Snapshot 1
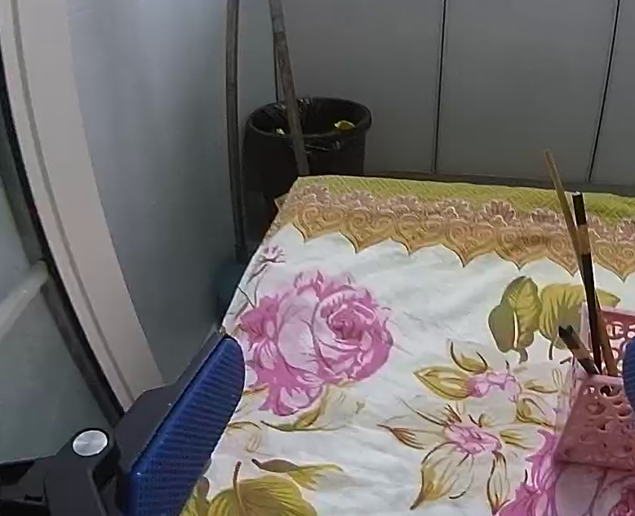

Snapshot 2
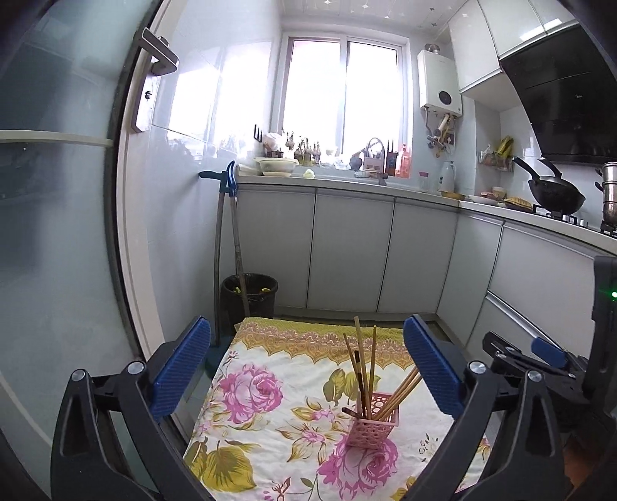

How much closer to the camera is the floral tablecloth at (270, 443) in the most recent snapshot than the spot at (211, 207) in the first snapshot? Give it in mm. 578 mm
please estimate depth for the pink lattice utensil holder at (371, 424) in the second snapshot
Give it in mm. 303 mm
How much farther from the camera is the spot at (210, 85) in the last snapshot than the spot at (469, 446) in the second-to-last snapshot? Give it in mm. 301 mm
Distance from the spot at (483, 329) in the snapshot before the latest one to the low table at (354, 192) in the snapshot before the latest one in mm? 283 mm
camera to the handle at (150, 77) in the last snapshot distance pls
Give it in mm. 232 mm
